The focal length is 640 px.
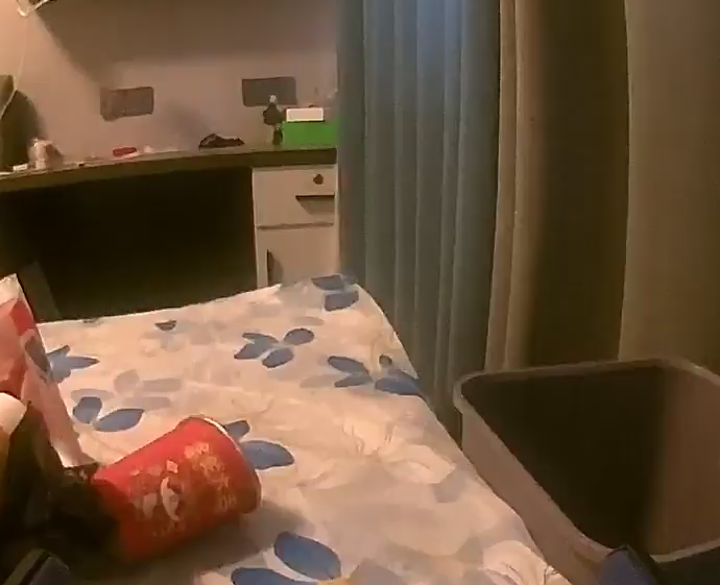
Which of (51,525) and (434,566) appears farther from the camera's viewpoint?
(434,566)

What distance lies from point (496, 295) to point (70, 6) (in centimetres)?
176.2

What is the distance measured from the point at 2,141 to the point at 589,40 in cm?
169.9

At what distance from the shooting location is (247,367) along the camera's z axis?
2.017 feet

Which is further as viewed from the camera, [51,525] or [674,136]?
[674,136]

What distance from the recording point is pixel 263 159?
1533mm

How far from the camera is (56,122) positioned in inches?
73.26

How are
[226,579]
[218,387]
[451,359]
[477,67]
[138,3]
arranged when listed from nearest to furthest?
[226,579] < [218,387] < [477,67] < [451,359] < [138,3]

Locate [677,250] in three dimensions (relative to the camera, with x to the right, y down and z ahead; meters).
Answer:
(0.273, -0.043, 0.510)

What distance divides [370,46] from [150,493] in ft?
3.51

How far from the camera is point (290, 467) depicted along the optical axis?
435 mm

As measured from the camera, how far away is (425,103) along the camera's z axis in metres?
0.91

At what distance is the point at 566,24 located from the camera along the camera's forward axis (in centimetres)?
54.0

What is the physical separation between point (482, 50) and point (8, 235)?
4.341 feet

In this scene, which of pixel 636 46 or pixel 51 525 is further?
pixel 636 46

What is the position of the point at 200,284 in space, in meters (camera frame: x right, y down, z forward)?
(-0.415, -0.027, 1.661)

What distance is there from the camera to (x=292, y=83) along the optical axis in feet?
6.67

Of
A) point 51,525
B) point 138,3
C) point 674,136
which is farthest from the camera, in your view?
point 138,3

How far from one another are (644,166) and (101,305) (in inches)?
60.69

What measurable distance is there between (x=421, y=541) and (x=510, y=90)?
18.79 inches

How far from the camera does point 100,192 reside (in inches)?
63.31

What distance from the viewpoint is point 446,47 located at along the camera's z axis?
78.6 centimetres

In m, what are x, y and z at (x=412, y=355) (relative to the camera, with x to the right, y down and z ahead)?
(0.082, 0.097, 1.005)
